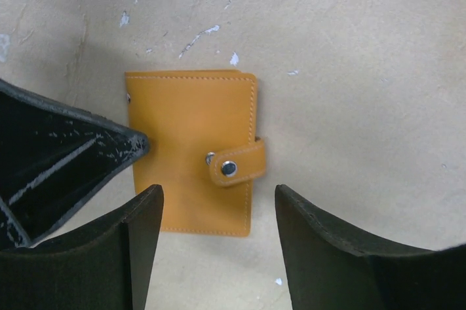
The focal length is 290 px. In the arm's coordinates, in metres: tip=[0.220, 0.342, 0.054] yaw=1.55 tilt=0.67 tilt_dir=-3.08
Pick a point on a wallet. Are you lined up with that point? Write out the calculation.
Wallet: pixel (190, 130)
Going straight down, the gripper lands at: (220, 181)
Gap right in the picture ≈ -0.020 m
Gap up in the picture ≈ 0.029 m
Picture right, in the arm's axes = (cos(yaw), sin(yaw)) = (cos(1.55), sin(1.55)) = (0.021, 1.000)
Picture up, in the arm's axes = (-sin(yaw), cos(yaw)) = (-1.000, 0.021)
Move = gap right · picture right + gap up · picture up = -0.020 · (0.021, 1.000) + 0.029 · (-1.000, 0.021) = (-0.029, -0.019) m
Goal = tip + move = (0.220, 0.342) + (-0.029, -0.019) = (0.191, 0.323) m
Distance to move = √((-0.029)² + (-0.019)²) = 0.035 m
Lined up (within 0.02 m)? 0.035 ≥ 0.02, so no
